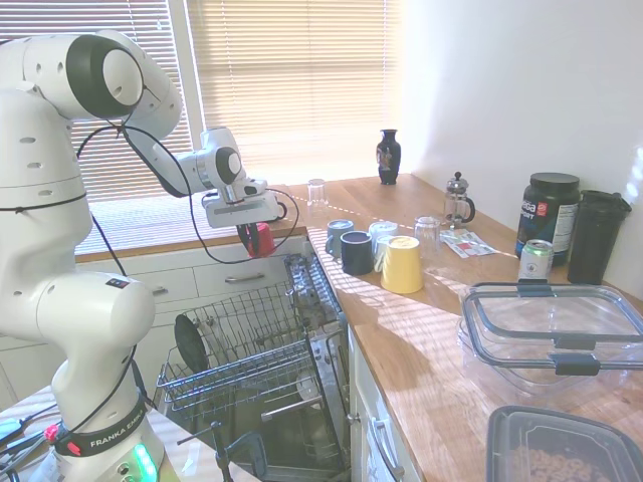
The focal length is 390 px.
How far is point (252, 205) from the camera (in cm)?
102.6
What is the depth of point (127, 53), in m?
0.518
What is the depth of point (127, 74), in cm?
51.0
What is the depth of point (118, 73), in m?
0.499
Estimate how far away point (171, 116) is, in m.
0.697
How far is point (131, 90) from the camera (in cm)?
52.2
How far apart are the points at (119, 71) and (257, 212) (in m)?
0.555
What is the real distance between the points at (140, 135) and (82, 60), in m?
0.254
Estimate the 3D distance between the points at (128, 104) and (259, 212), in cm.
52.1
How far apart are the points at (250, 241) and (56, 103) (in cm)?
61.9
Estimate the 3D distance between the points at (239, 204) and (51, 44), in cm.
57.7
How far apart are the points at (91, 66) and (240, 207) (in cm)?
57.6
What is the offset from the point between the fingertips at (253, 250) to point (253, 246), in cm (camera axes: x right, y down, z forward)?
0.3, -1.2, -2.0
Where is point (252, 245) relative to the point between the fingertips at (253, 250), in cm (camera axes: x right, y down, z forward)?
0.1, -1.4, -2.1
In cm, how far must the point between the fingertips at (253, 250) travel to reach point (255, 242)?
2.8
